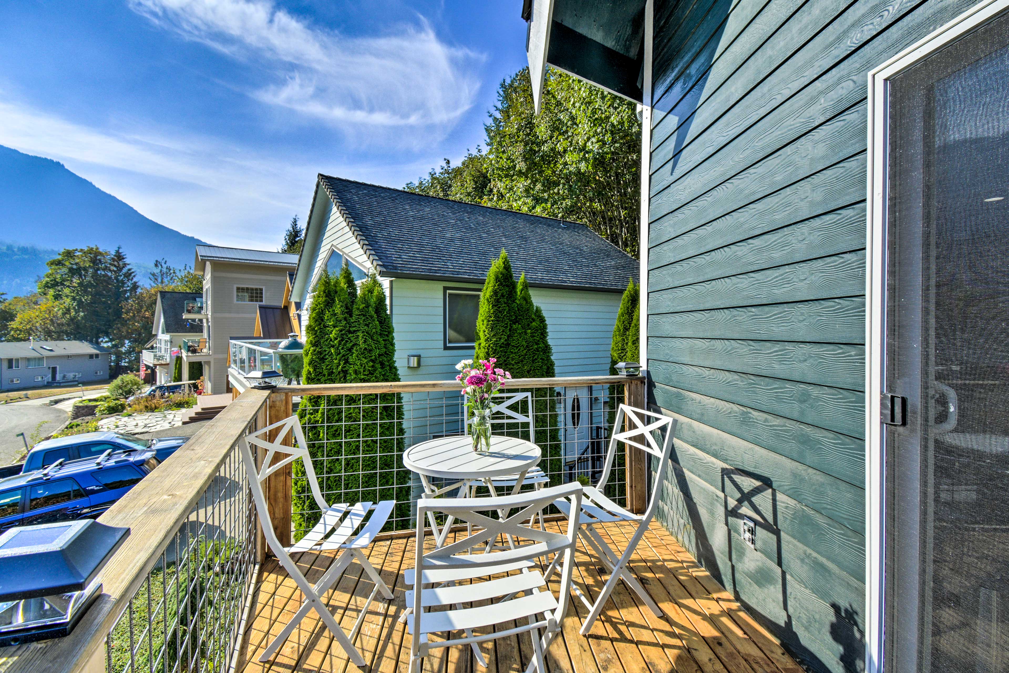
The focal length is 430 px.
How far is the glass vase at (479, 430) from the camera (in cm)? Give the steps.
Endpoints: (479, 409), (481, 451)
Physical span ~ 25.3 cm
Apparent span = sqrt((481 - 479)**2 + (451 - 409)**2) = 42 px
Distance from the camera = focal length * physical span / apparent span = 430 * 25.3 / 42 = 259.0 cm
